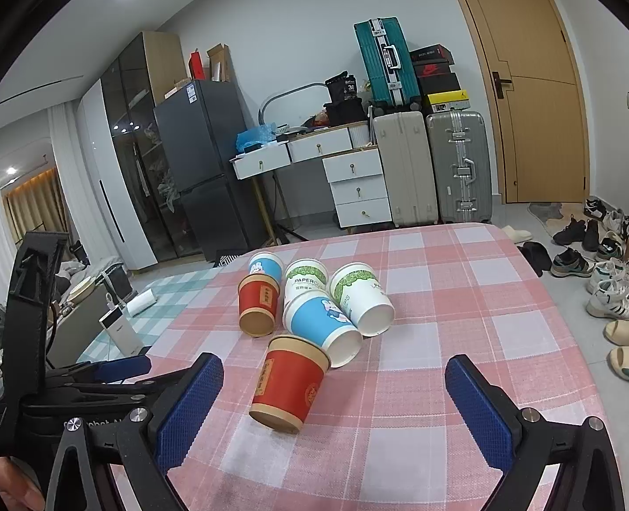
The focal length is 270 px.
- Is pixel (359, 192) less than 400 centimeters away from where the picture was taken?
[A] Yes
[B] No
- A
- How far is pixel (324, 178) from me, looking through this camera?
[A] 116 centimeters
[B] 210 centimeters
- B
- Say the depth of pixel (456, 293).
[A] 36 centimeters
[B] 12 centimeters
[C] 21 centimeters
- A
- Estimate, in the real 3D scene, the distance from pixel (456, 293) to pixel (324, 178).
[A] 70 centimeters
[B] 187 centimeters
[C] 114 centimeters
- B
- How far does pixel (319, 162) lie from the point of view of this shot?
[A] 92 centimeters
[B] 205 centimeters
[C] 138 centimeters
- B
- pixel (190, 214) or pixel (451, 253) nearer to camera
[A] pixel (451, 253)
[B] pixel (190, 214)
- A
